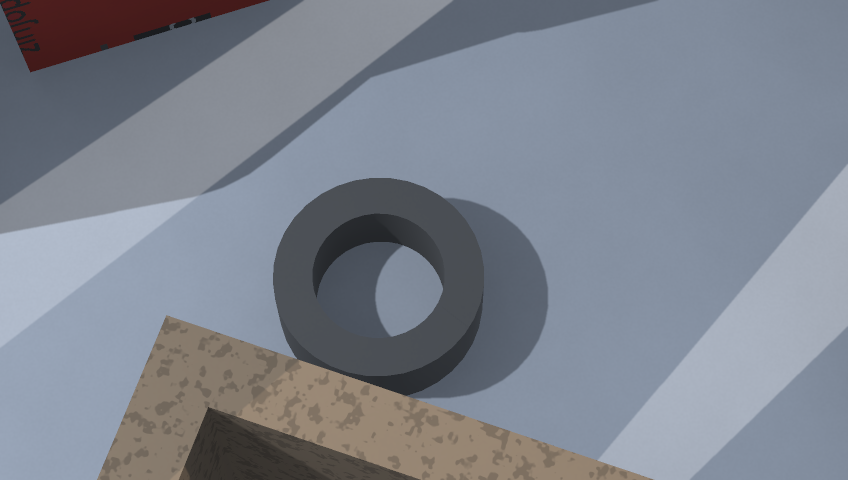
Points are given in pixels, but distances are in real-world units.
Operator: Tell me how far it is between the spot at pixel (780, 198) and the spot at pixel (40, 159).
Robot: approximately 0.190 m
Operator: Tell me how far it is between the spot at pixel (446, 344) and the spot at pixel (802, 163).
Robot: approximately 0.109 m
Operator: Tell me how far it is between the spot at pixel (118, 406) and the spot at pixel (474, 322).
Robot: approximately 0.090 m
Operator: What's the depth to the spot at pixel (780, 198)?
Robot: approximately 0.497 m
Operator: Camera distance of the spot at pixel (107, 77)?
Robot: approximately 0.511 m
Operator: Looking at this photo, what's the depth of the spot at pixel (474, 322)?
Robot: approximately 0.470 m
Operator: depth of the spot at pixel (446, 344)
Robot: approximately 0.464 m
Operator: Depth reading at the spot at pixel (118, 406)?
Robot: approximately 0.478 m
